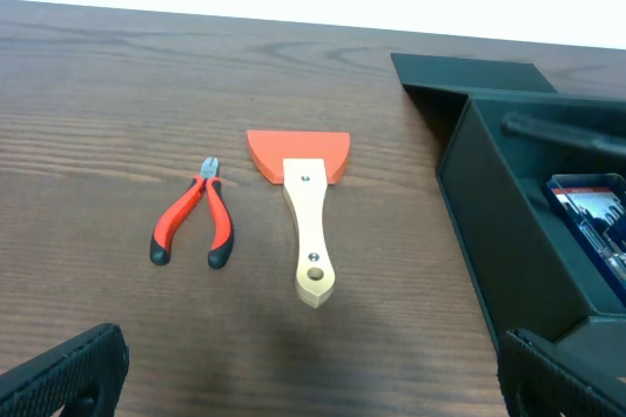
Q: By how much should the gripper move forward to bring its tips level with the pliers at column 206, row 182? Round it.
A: The pliers at column 206, row 182: 21 cm.
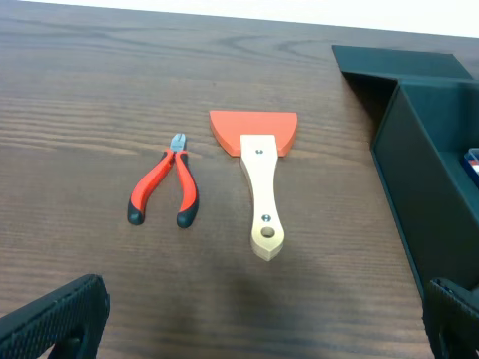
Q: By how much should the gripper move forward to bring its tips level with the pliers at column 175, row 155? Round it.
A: The pliers at column 175, row 155: 21 cm.
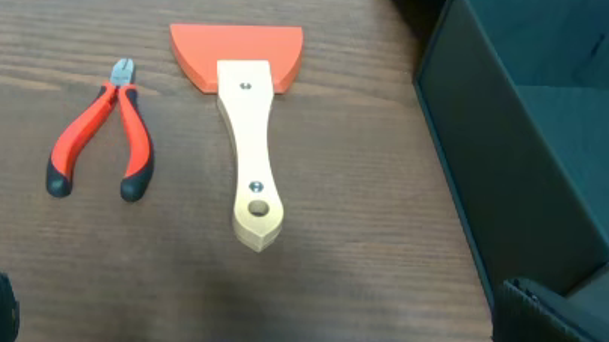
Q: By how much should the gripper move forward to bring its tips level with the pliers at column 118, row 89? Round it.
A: The pliers at column 118, row 89: 21 cm.
